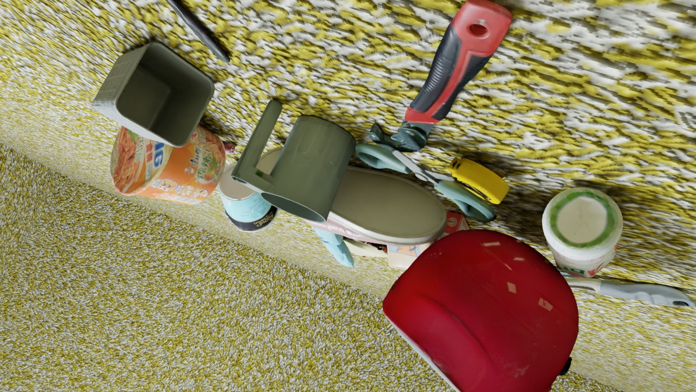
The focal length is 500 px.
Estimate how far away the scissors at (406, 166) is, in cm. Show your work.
Edges: (356, 144), (496, 215)
Actual span across the line of sight ≈ 17.5 cm
Span in pixels = √((496 − 356)² + (215 − 144)²) = 157 px
Distance from the camera = focal length × actual span ÷ span in pixels = 500 × 17.5 ÷ 157 = 55.7 cm
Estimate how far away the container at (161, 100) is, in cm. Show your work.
Edges: (112, 68), (200, 119)
Actual span across the line of sight ≈ 12.1 cm
Span in pixels = √((200 − 112)² + (119 − 68)²) = 102 px
Distance from the camera = focal length × actual span ÷ span in pixels = 500 × 12.1 ÷ 102 = 59.3 cm
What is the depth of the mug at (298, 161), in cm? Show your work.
Edges: (247, 142), (342, 180)
Actual span across the line of sight ≈ 11.7 cm
Span in pixels = √((342 − 247)² + (180 − 142)²) = 102 px
Distance from the camera = focal length × actual span ÷ span in pixels = 500 × 11.7 ÷ 102 = 57.4 cm
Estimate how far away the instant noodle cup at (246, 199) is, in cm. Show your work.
Edges: (223, 171), (270, 223)
Actual span across the line of sight ≈ 13.1 cm
Span in pixels = √((270 − 223)² + (223 − 171)²) = 70 px
Distance from the camera = focal length × actual span ÷ span in pixels = 500 × 13.1 ÷ 70 = 93.6 cm
